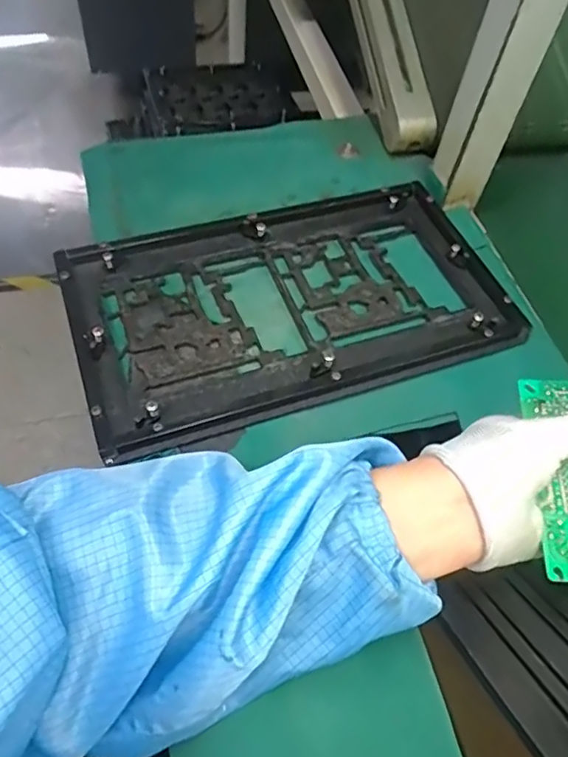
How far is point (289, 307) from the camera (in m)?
0.443
